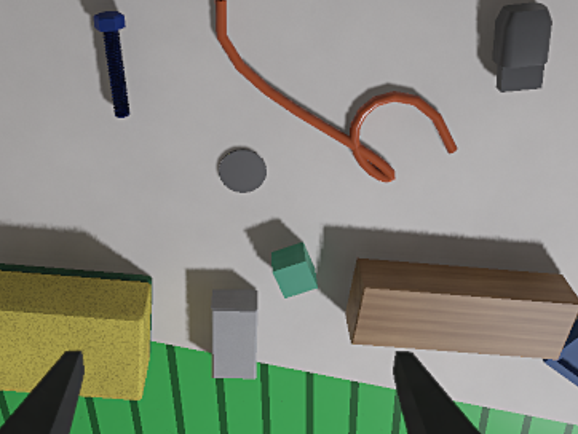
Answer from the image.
The plug at (521, 47) — depth, in centimetres?
Roughly 30.4 cm from the viewpoint.
Which has the larger distance to the camera, the coin at (243, 171) or the surface at (352, 422)?
The surface at (352, 422), by depth.
Can you tell me which is farther away, the bolt at (114, 58) or the cube at (294, 270)?
The cube, it's more distant.
i need the depth for the block at (233, 334)
Report lengths in centimetres.
That's 37.9 cm.
What's the z-distance of the sponge at (56, 319) from the camera, in centimetres?
Approximately 34.3 cm.
For the surface at (344, 425) and the surface at (117, 123), how much farther from the camera is the first, in centimetres?
My estimate is 11.8 cm.
